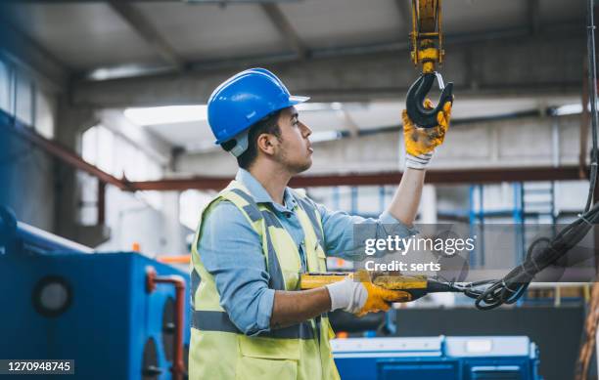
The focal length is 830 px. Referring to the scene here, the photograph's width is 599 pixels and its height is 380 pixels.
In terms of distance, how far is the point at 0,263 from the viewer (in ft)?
11.8

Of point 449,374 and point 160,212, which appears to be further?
point 160,212

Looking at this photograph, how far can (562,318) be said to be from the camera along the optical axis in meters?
6.93

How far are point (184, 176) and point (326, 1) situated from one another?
7.01 meters

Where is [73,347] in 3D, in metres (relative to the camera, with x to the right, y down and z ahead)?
(-0.97, 0.68, 3.57)

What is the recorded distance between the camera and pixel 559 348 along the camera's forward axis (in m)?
6.79

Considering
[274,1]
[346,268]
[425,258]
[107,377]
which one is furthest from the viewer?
[274,1]

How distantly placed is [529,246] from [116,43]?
999cm

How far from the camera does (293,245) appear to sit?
244 cm

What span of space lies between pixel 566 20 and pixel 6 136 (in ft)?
25.8

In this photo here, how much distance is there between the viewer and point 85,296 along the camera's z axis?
3.61m

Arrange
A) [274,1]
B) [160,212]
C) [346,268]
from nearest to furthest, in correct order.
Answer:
[346,268], [274,1], [160,212]

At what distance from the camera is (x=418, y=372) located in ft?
12.4

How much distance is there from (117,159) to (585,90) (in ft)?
28.2

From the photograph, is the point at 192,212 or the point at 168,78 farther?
the point at 192,212

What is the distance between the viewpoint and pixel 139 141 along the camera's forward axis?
1517cm

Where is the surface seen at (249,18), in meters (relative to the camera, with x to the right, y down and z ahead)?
(-0.66, -2.25, 10.86)

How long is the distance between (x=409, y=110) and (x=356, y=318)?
1801 millimetres

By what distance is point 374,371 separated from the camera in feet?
12.6

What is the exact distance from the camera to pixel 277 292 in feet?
7.31

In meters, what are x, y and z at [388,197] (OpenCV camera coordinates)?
(1.91, 0.17, 17.95)

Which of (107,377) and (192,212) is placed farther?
(192,212)

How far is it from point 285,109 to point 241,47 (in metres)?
9.46
